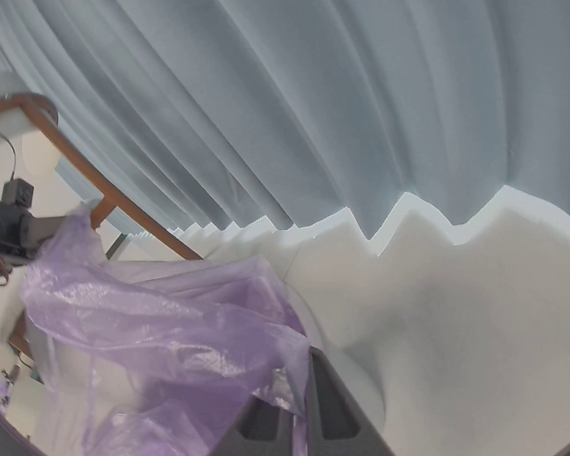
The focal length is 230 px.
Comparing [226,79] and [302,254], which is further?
[302,254]

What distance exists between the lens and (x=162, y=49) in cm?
31.3

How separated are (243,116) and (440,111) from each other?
1.062ft

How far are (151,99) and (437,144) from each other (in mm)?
611

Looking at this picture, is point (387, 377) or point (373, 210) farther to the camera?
point (373, 210)

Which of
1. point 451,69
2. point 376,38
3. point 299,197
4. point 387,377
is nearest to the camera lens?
point 451,69

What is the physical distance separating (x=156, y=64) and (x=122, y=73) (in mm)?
189

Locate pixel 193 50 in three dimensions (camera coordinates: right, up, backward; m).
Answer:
(-0.161, 0.305, -0.316)

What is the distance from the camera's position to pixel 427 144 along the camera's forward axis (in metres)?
0.285

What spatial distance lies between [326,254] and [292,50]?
0.391 m

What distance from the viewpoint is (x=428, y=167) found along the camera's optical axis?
0.319 metres

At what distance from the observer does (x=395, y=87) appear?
26.7 centimetres

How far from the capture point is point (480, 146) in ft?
0.734

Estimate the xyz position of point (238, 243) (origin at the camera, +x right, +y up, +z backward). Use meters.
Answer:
(-0.160, -0.051, -0.764)

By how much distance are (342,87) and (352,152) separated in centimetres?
10.0

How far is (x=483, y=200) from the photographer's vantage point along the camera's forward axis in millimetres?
285

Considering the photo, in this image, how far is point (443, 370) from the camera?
0.728 ft

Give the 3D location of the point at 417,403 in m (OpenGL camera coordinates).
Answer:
(0.170, -0.229, -0.214)

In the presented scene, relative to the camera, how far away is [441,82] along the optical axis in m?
0.185

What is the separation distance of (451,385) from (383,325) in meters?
0.137

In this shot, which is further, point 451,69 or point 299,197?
point 299,197

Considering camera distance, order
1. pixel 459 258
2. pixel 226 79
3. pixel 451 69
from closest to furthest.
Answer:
pixel 451 69 → pixel 459 258 → pixel 226 79

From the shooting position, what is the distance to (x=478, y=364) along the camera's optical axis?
19.6 centimetres
